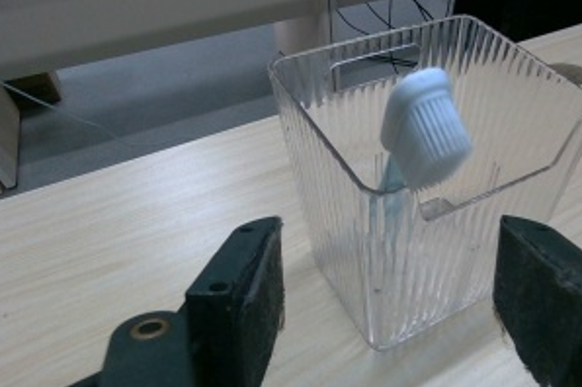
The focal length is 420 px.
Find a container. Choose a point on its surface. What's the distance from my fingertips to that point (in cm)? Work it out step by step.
Where the fingertips would meet: pixel (395, 241), depth ≈ 11.2 cm
Container: pixel (405, 243), depth ≈ 15.1 cm
Ahead = object depth − fingertip depth = 15.1 − 11.2 = 3.9 cm
Right of the fingertips ≈ 0.7 cm
Down from the fingertips ≈ 0.3 cm
Distance = √(ahead² + right² + down²) = √(3.9² + 0.7² + 0.3²) = 4.0 cm
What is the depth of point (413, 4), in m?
1.84
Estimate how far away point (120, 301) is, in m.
0.23
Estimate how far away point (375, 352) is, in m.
0.20
